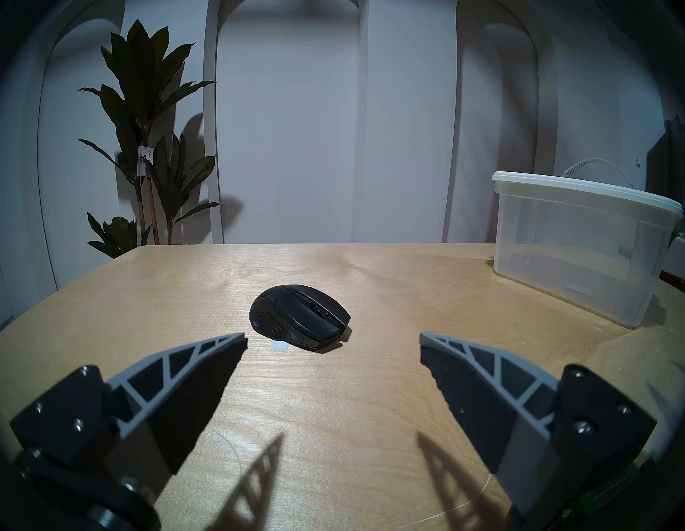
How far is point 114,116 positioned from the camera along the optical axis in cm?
83.9

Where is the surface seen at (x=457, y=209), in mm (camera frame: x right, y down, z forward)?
(792, -363, 1678)

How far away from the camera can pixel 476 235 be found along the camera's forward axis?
175.7 centimetres

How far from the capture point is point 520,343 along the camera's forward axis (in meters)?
0.245

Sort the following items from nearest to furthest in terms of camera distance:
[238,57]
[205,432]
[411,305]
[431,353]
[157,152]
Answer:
[431,353], [205,432], [411,305], [157,152], [238,57]

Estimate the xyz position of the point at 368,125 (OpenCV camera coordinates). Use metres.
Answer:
(0.154, -0.707, 1.281)

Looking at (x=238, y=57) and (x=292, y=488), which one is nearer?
(x=292, y=488)

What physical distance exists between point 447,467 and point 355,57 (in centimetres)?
171.6

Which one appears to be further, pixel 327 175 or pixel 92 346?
pixel 327 175

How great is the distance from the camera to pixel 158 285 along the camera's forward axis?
35.6 cm

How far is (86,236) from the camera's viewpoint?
1327 millimetres

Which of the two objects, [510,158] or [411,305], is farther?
[510,158]

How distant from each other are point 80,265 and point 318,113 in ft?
5.717

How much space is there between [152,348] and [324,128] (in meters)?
1.452

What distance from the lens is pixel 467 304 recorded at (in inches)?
12.84

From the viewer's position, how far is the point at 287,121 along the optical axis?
1.375 m

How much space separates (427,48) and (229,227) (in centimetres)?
146.8

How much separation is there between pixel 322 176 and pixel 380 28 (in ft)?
2.701

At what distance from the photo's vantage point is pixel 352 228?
5.240ft

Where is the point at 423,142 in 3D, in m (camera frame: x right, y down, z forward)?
(0.457, -0.648, 1.335)

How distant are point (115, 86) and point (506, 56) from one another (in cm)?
232.3

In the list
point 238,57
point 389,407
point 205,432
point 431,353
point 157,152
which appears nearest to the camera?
point 431,353

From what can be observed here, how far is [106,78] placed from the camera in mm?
1025
